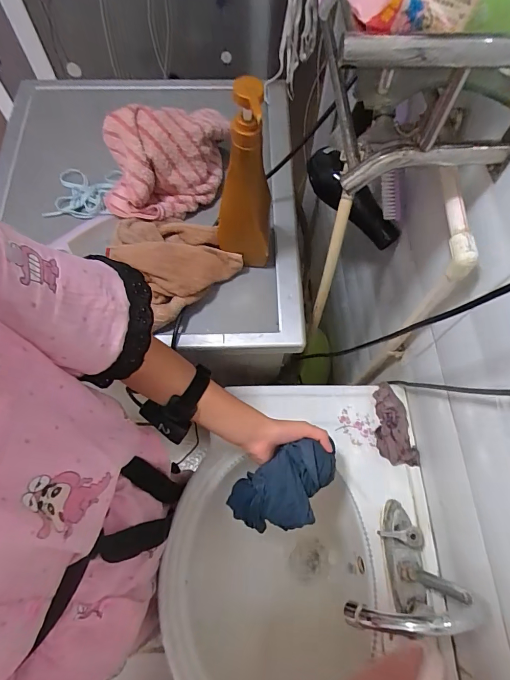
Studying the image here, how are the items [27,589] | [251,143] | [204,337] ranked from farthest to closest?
[204,337], [251,143], [27,589]

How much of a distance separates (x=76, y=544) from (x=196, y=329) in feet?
1.138

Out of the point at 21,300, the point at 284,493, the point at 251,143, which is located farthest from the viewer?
the point at 284,493

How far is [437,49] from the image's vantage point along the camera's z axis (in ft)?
1.024

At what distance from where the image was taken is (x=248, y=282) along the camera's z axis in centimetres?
64.6

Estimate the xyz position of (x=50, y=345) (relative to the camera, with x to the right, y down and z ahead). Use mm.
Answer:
(-161, 4, 294)

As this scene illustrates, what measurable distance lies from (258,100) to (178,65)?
88.1cm

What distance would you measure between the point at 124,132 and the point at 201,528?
65.3cm

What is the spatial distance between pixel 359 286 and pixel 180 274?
0.610 metres

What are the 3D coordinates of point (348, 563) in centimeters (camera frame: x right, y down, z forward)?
(16.9, 40.2, 67.1)

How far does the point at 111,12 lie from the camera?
3.098ft

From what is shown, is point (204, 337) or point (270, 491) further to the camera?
point (204, 337)

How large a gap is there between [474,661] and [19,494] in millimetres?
651

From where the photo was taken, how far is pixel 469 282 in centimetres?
46.0

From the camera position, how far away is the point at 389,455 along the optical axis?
659mm

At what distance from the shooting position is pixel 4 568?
0.846ft

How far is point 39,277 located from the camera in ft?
0.884

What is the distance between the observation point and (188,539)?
61.5cm

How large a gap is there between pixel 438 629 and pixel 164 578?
397 mm

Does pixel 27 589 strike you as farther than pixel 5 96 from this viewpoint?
No

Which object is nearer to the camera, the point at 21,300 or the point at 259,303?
the point at 21,300

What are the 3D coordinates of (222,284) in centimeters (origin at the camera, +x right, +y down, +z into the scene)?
(-5.6, -9.4, 62.9)

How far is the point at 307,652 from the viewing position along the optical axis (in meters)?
0.596
